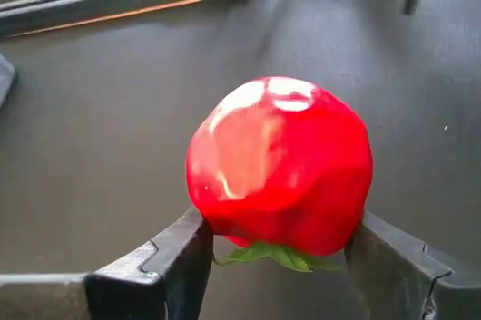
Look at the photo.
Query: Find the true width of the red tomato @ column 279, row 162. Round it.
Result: Close to 6 cm.
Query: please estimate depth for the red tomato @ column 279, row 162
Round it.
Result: Maybe 8 cm.
